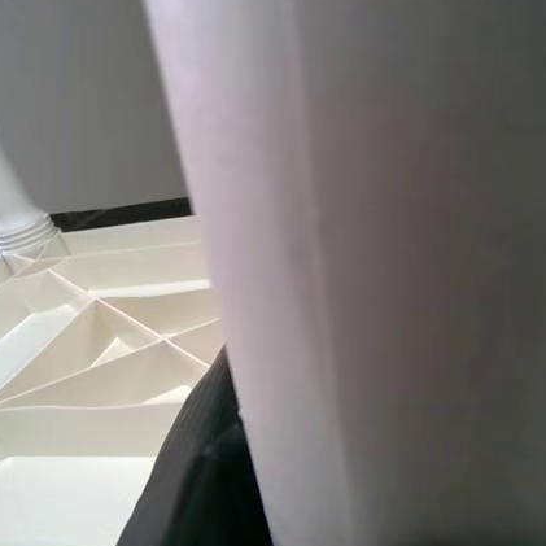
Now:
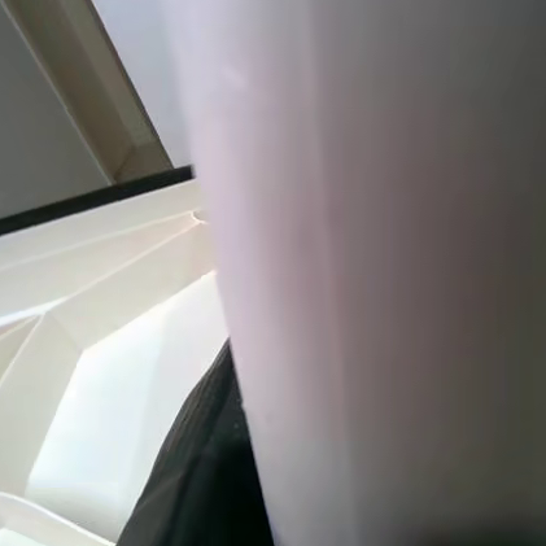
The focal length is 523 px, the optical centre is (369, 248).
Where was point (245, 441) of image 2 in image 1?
on the gripper
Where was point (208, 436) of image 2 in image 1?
on the gripper
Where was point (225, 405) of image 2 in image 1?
on the gripper
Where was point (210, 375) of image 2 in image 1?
on the gripper
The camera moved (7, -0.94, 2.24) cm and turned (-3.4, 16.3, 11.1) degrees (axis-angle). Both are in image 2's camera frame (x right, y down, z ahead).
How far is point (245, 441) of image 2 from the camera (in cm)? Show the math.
In image 1: it moves with the camera, so can't triangulate
Depth ≈ 6.1 cm
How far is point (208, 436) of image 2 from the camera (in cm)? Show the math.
In image 1: it moves with the camera, so can't triangulate
Depth ≈ 6.1 cm
